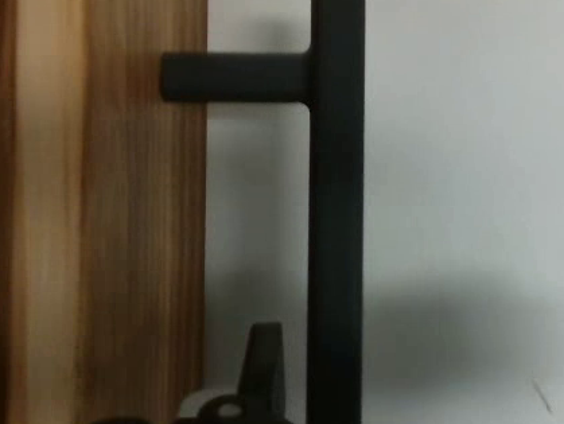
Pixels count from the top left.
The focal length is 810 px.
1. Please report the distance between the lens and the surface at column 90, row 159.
18.2 cm
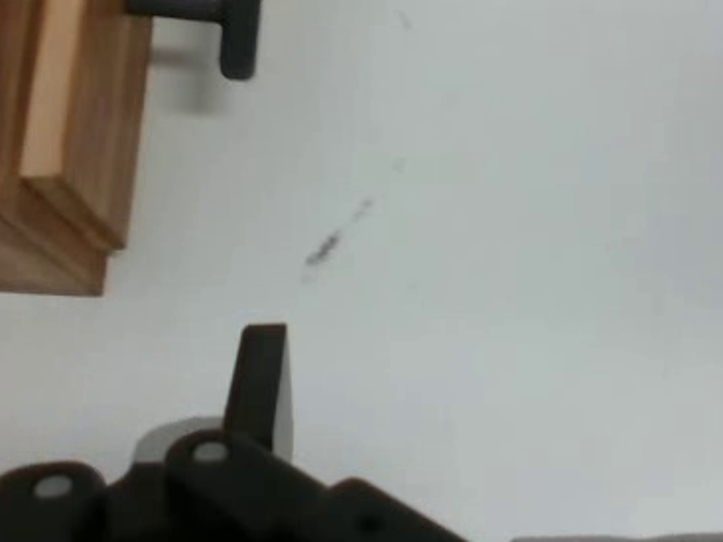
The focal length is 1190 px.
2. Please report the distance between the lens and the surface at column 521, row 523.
49.5 cm
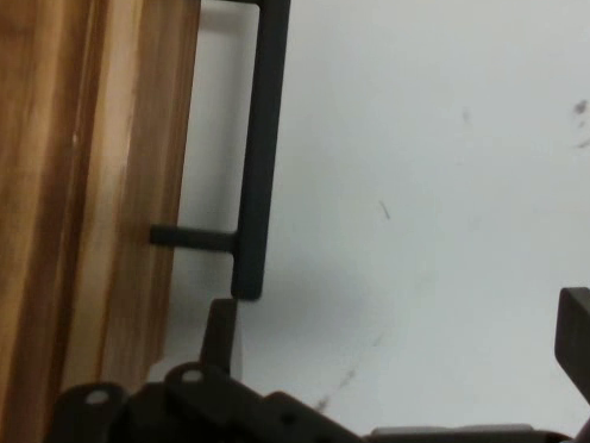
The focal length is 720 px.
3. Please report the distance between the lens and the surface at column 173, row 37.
36.2 cm
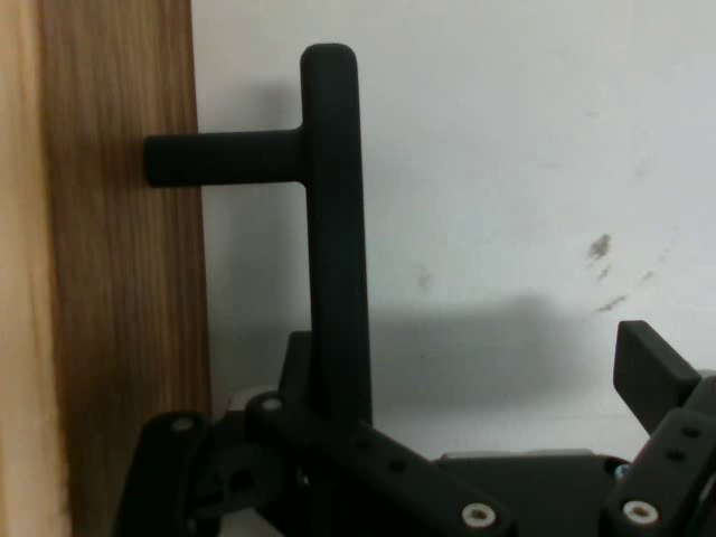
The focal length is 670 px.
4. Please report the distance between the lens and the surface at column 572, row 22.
23.5 cm
